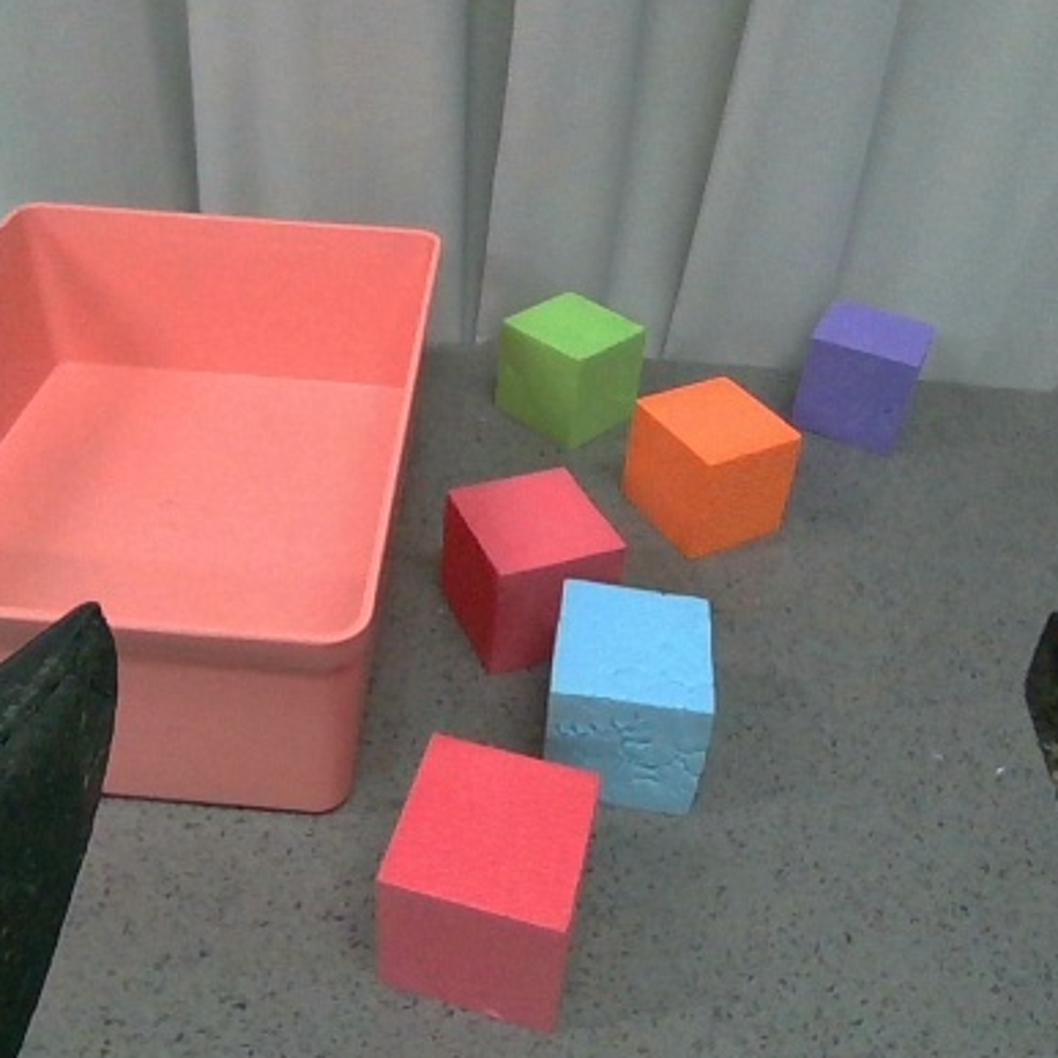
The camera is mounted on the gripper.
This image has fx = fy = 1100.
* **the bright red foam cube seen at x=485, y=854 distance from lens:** 0.336 m
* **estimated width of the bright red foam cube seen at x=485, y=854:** 0.059 m
